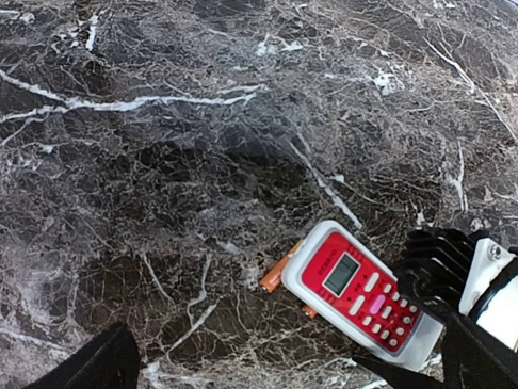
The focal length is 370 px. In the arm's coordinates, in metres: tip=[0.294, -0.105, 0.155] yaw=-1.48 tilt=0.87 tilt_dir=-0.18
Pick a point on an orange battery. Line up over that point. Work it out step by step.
Orange battery: pixel (272, 279)
Going straight down, the gripper lands at: (224, 318)
Offset right in the image ~ 0.031 m
Offset up in the image ~ 0.026 m
Image right, in the arm's axes = (cos(yaw), sin(yaw)) = (cos(-1.48), sin(-1.48)) = (0.091, -0.996)
Image up, in the arm's axes = (-sin(yaw), cos(yaw)) = (0.996, 0.091)
Move = offset right * image right + offset up * image up = 0.031 * (0.091, -0.996) + 0.026 * (0.996, 0.091) = (0.029, -0.029) m
Goal = tip + move = (0.294, -0.105) + (0.029, -0.029) = (0.323, -0.134) m
Length of the move = sqrt(0.029**2 + (-0.029)**2) = 0.041 m
Already lined up (within 0.02 m)? 0.041 >= 0.02, so no
